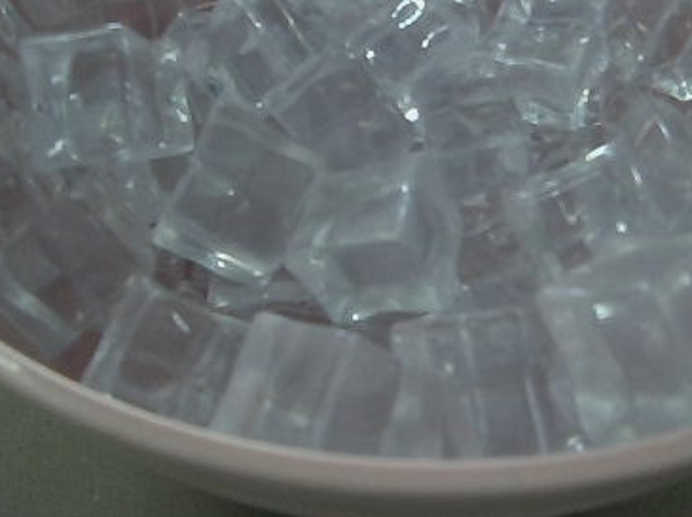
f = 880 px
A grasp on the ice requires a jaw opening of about 3.2 cm.
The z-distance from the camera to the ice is 16.4 cm.
